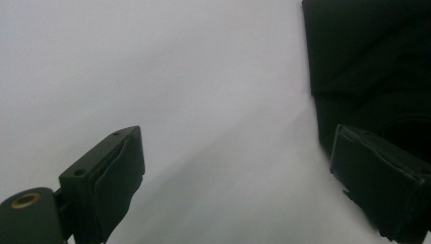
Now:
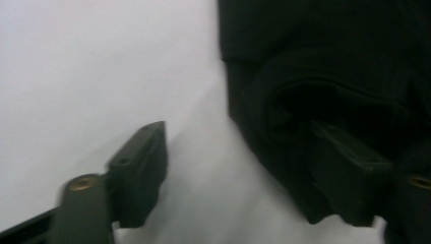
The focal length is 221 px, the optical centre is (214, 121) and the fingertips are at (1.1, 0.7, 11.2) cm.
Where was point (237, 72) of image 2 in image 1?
[327, 106]
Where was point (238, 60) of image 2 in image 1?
[328, 96]
